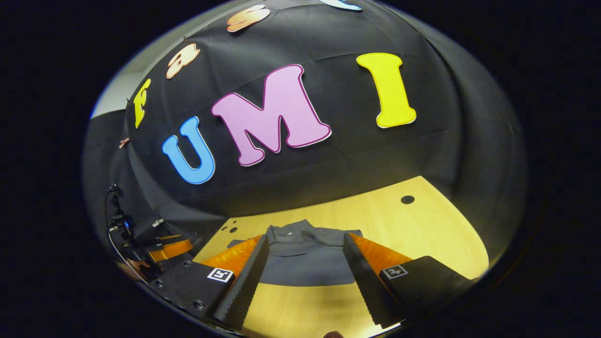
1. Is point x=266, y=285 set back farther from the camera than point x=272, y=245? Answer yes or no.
no
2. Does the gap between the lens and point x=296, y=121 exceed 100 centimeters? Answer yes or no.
no
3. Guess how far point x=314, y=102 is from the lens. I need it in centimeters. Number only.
41.3
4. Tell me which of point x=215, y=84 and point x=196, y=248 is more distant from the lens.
point x=196, y=248
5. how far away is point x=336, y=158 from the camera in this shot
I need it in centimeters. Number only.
51.9
